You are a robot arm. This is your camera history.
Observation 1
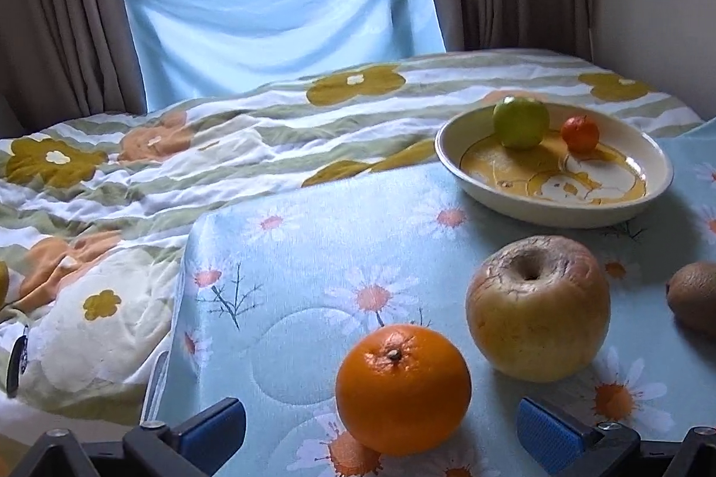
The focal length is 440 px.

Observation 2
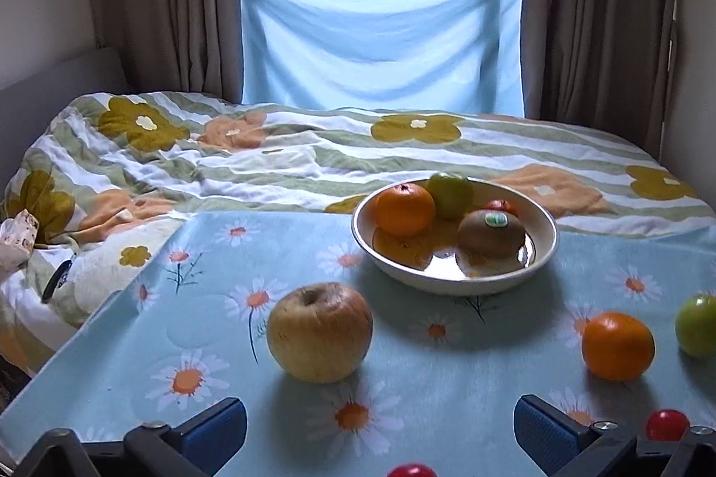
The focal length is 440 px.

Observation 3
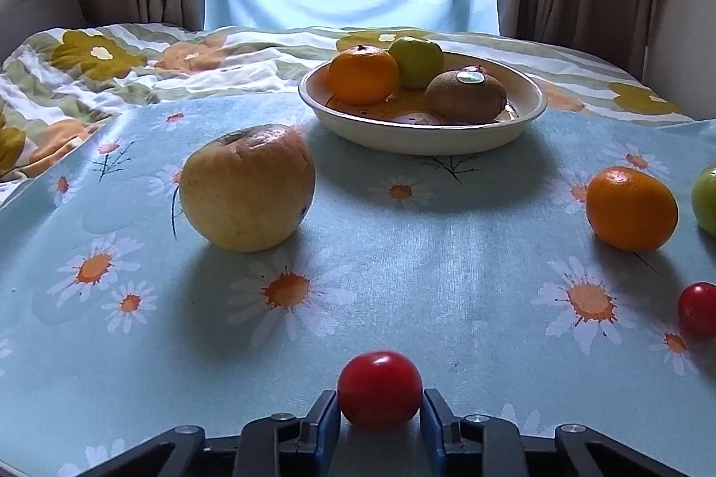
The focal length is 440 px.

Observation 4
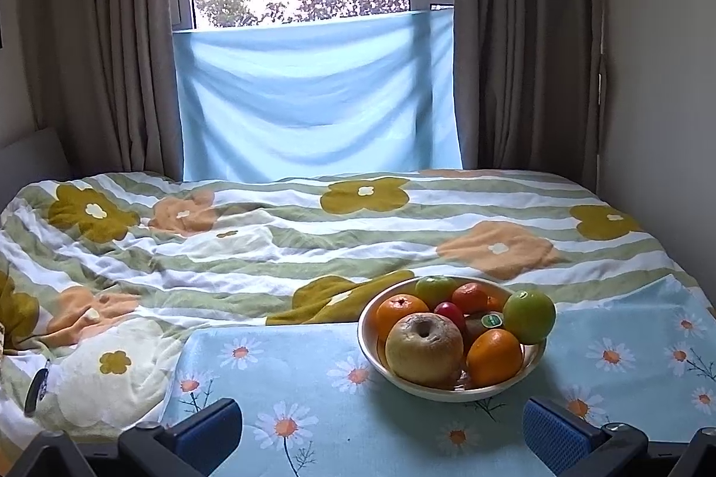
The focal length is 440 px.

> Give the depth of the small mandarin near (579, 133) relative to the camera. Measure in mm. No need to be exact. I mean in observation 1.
345
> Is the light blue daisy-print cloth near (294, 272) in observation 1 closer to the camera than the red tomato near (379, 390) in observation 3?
no
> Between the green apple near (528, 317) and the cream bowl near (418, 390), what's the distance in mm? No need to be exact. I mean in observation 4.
132
